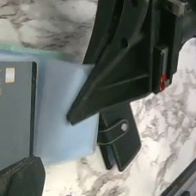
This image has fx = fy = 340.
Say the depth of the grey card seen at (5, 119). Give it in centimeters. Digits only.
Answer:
27.5
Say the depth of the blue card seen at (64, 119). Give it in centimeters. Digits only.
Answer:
29.6
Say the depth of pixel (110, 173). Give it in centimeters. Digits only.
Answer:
42.8
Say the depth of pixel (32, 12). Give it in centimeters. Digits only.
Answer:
33.7
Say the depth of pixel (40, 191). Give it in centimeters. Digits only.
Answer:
14.6
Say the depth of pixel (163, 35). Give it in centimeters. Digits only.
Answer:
28.4
